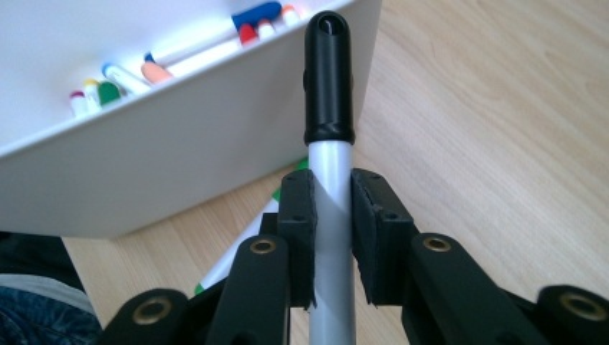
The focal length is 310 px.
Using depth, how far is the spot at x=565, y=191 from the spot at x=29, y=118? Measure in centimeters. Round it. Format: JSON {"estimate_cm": 40}
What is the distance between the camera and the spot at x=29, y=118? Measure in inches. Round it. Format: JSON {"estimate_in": 9}
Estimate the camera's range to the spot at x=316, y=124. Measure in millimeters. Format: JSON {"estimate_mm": 95}
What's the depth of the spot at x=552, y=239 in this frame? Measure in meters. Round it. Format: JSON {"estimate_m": 0.22}
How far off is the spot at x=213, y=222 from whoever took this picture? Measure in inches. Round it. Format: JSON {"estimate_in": 10}
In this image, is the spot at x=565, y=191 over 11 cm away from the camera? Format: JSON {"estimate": true}
